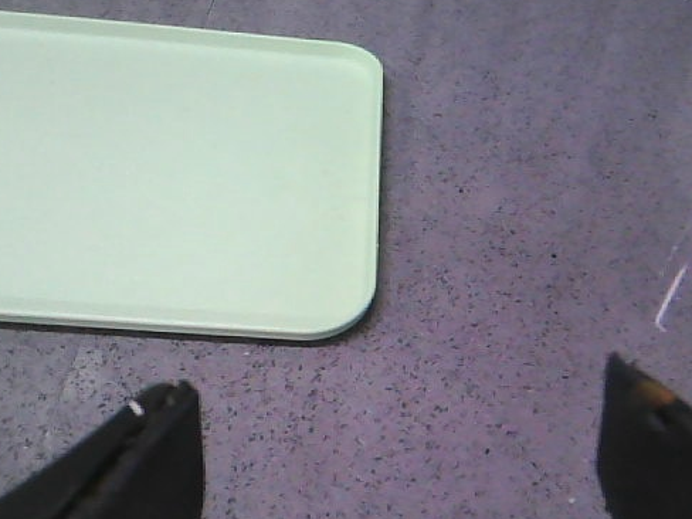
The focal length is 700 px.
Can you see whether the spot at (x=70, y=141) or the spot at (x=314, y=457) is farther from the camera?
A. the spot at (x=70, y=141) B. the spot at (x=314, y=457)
A
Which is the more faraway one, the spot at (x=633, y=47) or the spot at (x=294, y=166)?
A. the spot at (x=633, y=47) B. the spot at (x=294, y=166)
A
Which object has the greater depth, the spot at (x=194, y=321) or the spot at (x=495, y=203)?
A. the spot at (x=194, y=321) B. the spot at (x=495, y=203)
B
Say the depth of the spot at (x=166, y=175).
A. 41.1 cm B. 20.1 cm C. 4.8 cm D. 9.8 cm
A
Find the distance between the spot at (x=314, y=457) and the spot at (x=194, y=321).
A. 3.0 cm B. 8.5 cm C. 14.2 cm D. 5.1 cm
B
